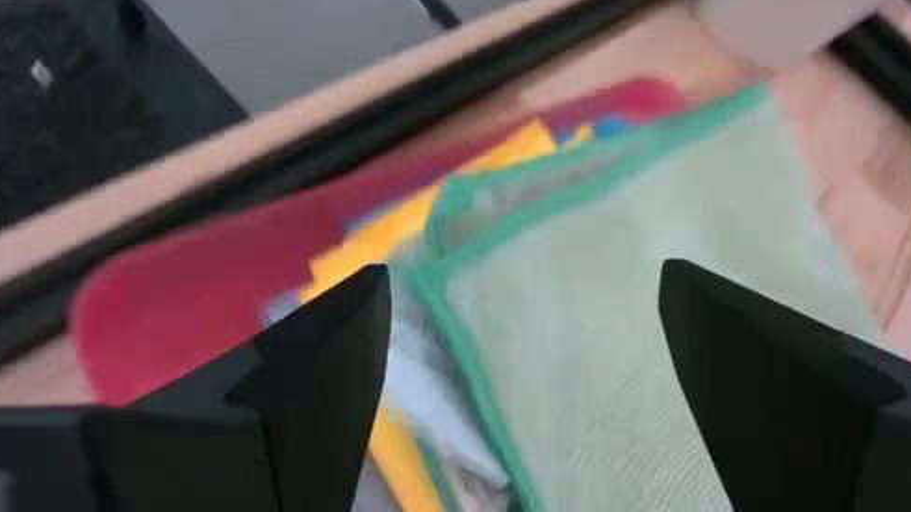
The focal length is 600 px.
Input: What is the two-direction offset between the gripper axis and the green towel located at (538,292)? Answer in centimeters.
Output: Move the gripper 1.1 centimeters to the right and 3.7 centimeters down.
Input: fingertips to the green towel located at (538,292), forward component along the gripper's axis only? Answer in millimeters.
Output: 62 millimeters or so.
